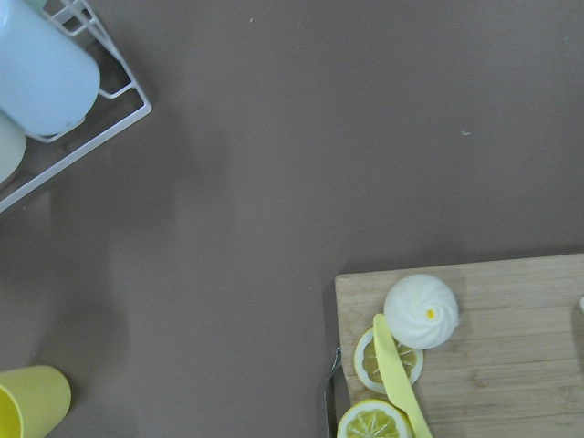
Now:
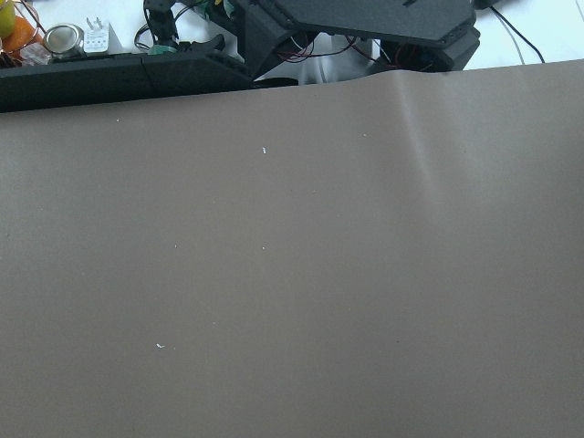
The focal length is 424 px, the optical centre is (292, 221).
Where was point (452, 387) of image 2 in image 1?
out of view
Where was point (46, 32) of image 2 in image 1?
out of view
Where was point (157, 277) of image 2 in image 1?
[453, 69]
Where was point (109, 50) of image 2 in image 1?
out of view
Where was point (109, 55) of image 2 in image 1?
out of view
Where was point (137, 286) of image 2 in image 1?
[434, 78]
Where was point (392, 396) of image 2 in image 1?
out of view
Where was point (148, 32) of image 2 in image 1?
out of view
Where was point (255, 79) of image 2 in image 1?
out of view
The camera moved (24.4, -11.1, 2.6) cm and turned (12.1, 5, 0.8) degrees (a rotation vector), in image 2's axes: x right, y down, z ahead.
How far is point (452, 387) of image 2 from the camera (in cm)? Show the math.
Same point in image 1: out of view, so can't triangulate
Depth by eye ~ 38.5 cm
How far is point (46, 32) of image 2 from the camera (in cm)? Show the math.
Same point in image 1: out of view, so can't triangulate
Depth by eye ~ 54.4 cm
